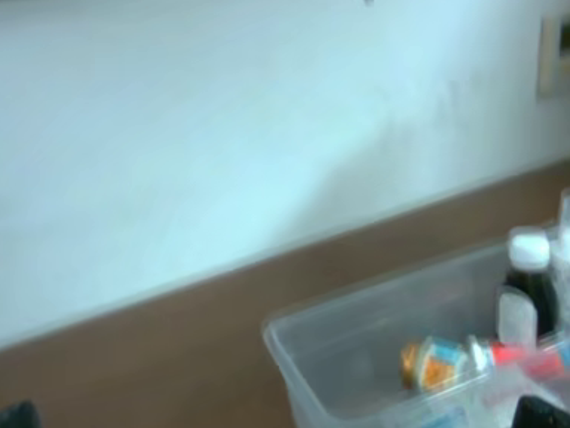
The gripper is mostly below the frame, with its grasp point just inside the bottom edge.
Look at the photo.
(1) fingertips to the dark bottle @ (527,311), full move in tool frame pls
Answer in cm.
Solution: right 21.5 centimetres, down 15.6 centimetres, forward 28.1 centimetres
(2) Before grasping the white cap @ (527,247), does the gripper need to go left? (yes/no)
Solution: no
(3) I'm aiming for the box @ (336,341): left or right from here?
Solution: right
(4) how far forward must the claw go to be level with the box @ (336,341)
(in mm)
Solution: 258 millimetres
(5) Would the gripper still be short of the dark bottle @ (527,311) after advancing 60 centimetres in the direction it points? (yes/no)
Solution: no
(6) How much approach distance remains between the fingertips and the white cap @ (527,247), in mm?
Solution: 294 millimetres
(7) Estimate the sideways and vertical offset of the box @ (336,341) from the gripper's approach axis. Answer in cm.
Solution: right 4.7 centimetres, down 16.9 centimetres
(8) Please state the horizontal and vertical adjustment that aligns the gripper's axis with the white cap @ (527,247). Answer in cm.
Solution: right 20.8 centimetres, down 10.1 centimetres
